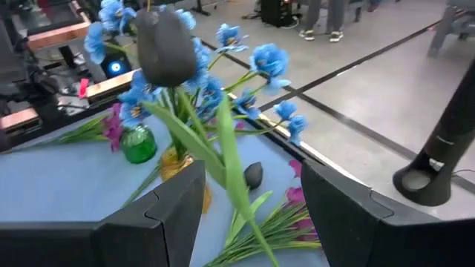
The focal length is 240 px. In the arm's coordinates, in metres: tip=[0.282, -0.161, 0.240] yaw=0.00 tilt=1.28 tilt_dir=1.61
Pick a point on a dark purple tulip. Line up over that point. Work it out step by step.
Dark purple tulip: pixel (165, 46)
Going straight down, the gripper lands: below the image
Gap right in the image ≈ -0.051 m
Gap up in the image ≈ 0.075 m
Image right, in the arm's axes = (cos(yaw), sin(yaw)) = (cos(0.00), sin(0.00)) = (1.000, 0.000)
Image up, in the arm's axes = (-sin(yaw), cos(yaw)) = (0.000, 1.000)
Move = gap right · image right + gap up · image up = -0.051 · (1.000, 0.000) + 0.075 · (0.000, 1.000) = (-0.051, 0.075) m
Goal = tip + move = (0.282, -0.161) + (-0.051, 0.075) = (0.231, -0.086) m
Distance to move = √((-0.051)² + 0.075²) = 0.091 m
Already lined up (within 0.02 m)? 0.091 ≥ 0.02, so no
